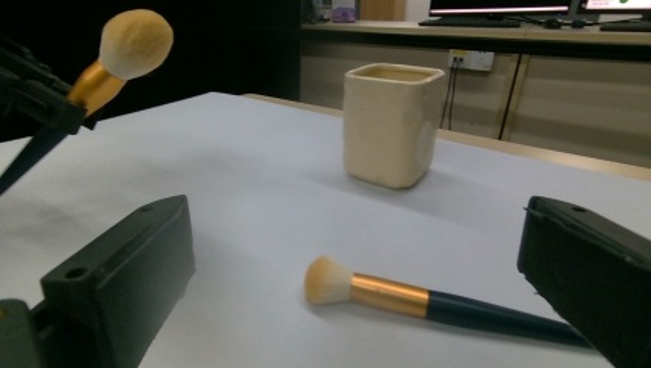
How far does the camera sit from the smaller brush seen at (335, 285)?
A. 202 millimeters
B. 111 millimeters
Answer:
A
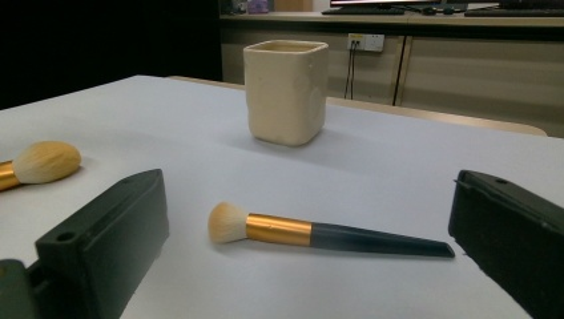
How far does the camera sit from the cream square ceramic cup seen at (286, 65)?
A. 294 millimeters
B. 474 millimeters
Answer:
A
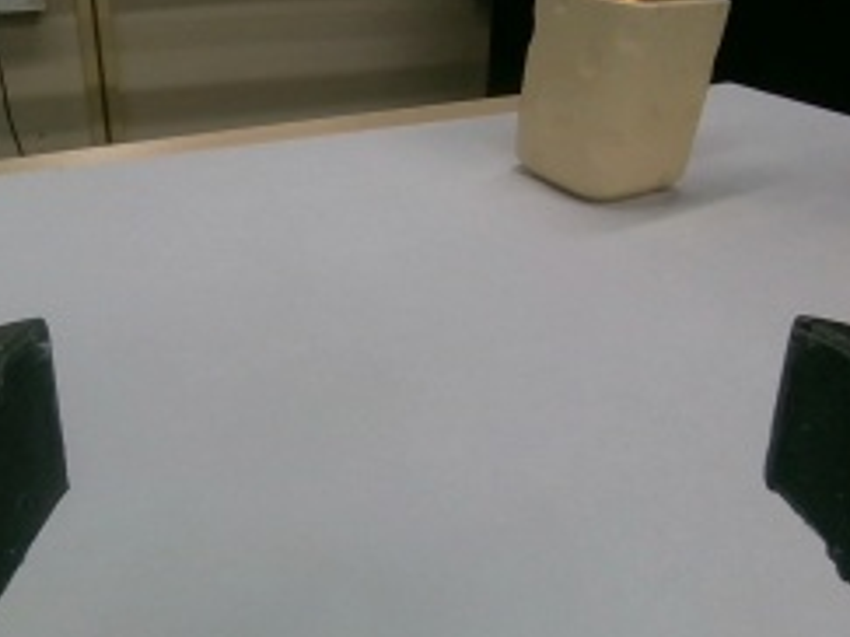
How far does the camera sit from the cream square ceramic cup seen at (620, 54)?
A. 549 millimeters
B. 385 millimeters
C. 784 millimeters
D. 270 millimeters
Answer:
B
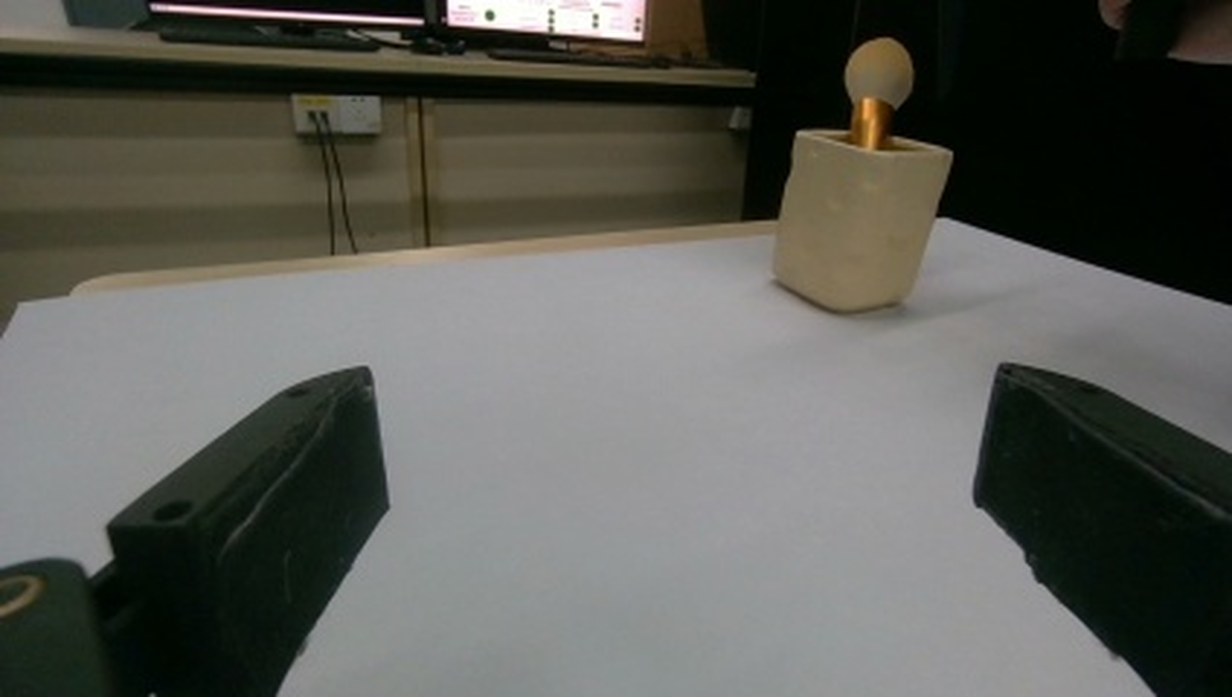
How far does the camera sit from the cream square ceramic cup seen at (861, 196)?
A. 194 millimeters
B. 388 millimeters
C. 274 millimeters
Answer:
B
